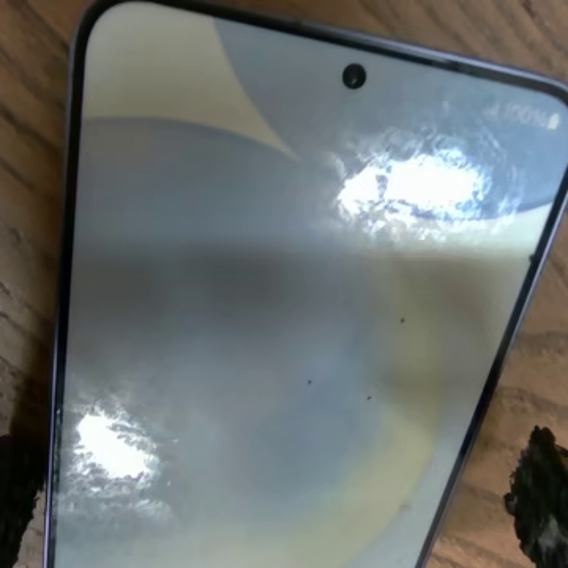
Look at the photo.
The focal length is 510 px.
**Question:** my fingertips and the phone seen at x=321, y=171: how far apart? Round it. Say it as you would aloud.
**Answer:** Five centimetres

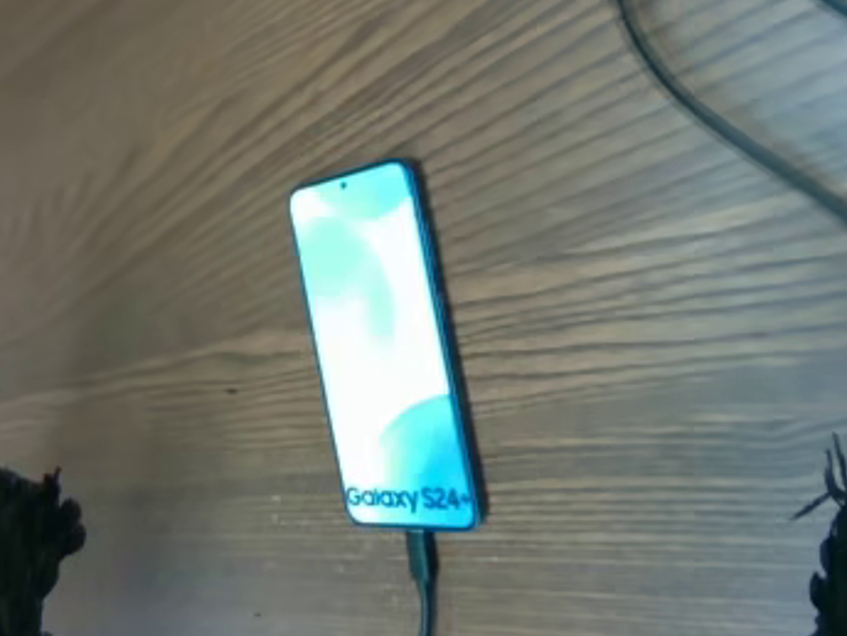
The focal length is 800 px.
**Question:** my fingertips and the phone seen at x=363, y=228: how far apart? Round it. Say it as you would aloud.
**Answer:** Twenty-six centimetres

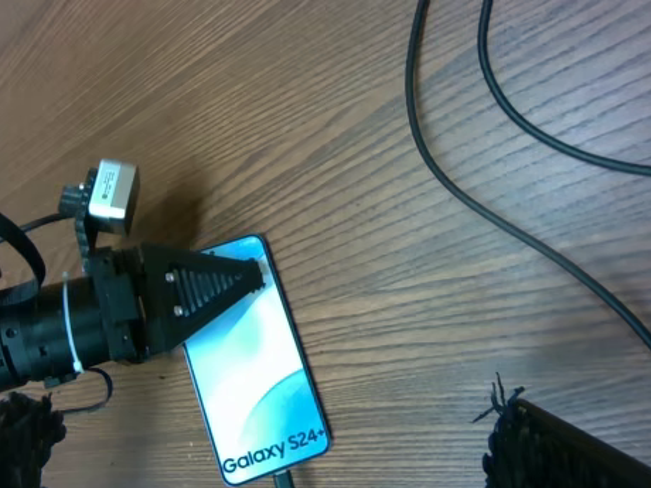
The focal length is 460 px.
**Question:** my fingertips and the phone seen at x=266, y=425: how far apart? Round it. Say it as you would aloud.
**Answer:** Twenty-five centimetres

